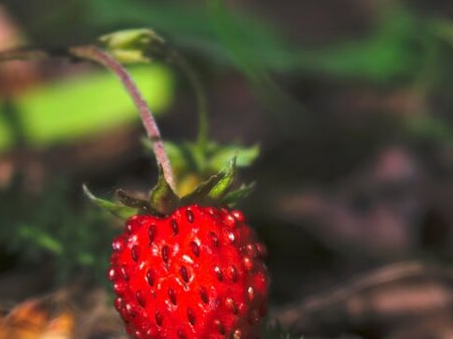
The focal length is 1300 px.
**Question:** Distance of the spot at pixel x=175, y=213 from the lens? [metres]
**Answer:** ~0.10 metres

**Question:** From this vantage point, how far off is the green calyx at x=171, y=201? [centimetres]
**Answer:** ~10 centimetres

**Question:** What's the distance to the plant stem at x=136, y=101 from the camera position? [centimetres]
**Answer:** ~11 centimetres

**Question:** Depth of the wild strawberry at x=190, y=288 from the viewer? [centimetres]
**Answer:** ~10 centimetres

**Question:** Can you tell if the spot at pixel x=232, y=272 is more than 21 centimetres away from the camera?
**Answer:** no

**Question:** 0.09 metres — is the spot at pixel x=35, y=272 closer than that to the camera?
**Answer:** no

